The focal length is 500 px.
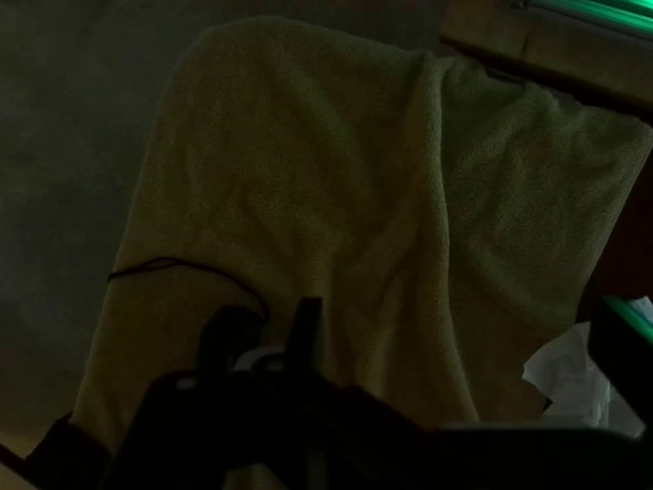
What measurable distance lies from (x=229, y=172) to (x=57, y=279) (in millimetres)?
1238

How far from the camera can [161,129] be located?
675 mm

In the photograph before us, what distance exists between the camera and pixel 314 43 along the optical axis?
0.620m

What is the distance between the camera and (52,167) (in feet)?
5.336

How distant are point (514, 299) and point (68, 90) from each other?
5.016 ft

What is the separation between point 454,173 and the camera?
0.583 metres

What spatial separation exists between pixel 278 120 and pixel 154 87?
41.08 inches

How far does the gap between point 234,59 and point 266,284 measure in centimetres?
28.7

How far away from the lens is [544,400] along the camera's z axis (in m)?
0.583

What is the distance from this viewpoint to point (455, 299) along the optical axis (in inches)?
23.69

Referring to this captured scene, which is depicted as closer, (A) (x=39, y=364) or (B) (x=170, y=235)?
(B) (x=170, y=235)

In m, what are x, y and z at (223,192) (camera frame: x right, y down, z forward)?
(-0.132, -0.068, 0.658)

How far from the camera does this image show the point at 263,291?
2.112 ft

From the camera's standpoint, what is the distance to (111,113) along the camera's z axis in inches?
61.63

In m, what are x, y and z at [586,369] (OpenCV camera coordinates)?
(0.308, 0.147, 0.568)

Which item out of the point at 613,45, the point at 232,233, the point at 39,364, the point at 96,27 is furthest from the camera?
the point at 39,364

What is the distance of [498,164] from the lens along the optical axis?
0.576 m

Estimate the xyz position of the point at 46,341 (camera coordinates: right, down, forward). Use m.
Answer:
(-0.884, 0.307, 1.660)

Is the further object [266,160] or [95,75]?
[95,75]

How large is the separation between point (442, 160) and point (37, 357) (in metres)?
1.581

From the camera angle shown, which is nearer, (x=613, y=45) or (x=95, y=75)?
(x=613, y=45)

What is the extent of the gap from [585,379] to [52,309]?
159.4 cm

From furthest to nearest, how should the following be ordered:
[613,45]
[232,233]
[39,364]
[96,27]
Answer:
[39,364]
[96,27]
[232,233]
[613,45]
